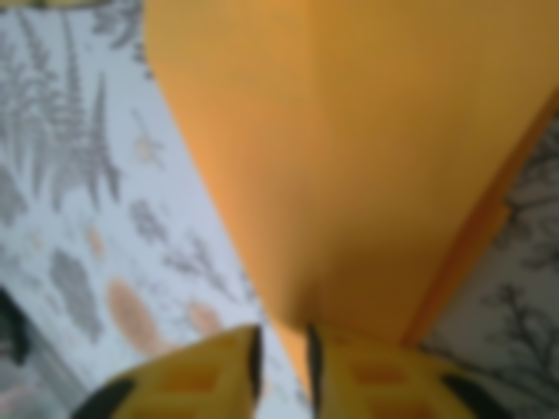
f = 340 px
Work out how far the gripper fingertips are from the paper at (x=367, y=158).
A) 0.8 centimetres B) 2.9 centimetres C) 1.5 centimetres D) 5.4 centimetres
D)
